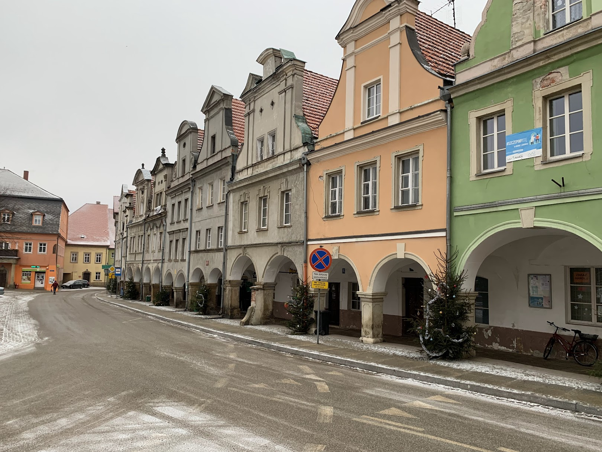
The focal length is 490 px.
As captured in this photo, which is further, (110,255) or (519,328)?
(110,255)

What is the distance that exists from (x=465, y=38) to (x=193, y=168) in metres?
18.2

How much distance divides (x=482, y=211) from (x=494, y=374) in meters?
3.92

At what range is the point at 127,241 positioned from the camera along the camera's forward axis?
50188 mm

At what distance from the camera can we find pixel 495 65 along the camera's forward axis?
1209 centimetres

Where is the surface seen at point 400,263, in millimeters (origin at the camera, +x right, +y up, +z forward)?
(3197, -1214, 15695)

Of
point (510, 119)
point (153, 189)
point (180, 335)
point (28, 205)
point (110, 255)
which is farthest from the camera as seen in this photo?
point (110, 255)

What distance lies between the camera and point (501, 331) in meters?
14.0

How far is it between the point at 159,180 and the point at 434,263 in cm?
3161

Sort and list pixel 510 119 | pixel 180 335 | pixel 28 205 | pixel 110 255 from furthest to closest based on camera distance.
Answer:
pixel 110 255
pixel 28 205
pixel 180 335
pixel 510 119

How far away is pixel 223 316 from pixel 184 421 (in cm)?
1813

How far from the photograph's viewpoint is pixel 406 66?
1488 cm

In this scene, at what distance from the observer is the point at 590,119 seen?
10070 millimetres

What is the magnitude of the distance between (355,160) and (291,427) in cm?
1138

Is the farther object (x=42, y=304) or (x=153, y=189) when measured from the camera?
(x=153, y=189)

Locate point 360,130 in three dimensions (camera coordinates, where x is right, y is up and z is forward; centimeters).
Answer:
(200, 322, 1645)

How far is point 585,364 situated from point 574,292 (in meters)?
1.84

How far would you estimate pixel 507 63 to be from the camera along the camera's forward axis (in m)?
11.8

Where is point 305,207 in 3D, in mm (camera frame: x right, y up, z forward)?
(179, 717, 18906)

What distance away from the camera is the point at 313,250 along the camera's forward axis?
729 inches

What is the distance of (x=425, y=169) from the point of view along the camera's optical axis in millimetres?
13969

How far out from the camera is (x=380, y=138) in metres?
15.5
